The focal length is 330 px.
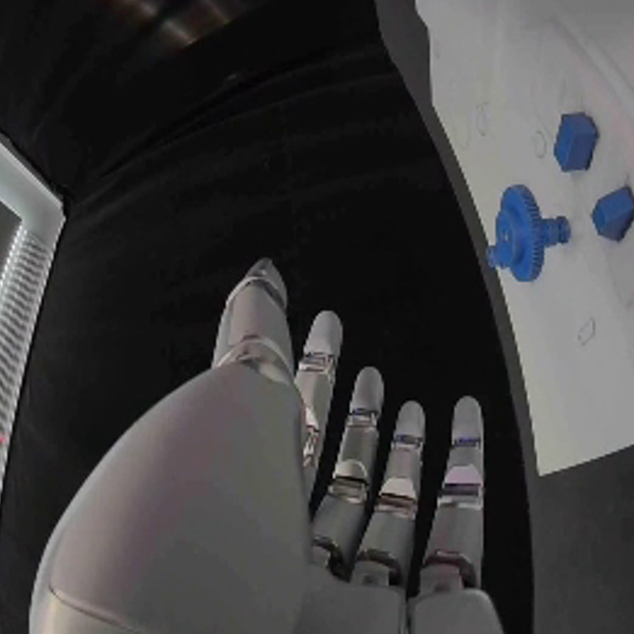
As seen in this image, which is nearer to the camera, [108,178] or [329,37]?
[329,37]

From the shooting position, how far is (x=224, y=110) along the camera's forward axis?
3.861 ft

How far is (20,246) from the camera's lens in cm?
118.1

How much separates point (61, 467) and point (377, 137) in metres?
1.33

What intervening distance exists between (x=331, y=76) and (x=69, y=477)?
1414 mm

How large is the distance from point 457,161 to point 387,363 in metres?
0.40

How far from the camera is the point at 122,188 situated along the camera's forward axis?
127.7 cm

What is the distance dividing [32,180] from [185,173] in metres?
0.97

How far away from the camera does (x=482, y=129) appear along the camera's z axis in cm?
27.3

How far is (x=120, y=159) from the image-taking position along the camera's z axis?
135.1cm

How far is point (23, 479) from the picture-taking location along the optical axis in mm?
907

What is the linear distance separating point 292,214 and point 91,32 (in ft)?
3.00

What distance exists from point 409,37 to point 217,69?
960mm

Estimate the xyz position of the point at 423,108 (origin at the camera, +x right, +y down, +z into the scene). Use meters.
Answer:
(0.156, -0.228, 0.429)

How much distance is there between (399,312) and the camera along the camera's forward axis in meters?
0.72

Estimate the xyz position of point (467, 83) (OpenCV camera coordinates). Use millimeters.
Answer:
(144, -167, 270)

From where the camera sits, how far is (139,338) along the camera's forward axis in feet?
3.04

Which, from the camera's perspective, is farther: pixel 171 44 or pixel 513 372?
pixel 171 44

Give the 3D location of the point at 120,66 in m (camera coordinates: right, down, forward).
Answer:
(-0.683, -0.794, 0.983)

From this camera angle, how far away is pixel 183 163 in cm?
114.8

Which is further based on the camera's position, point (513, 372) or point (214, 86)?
point (214, 86)

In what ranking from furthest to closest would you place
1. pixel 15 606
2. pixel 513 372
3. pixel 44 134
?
1. pixel 44 134
2. pixel 15 606
3. pixel 513 372

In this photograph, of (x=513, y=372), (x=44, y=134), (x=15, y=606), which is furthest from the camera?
(x=44, y=134)
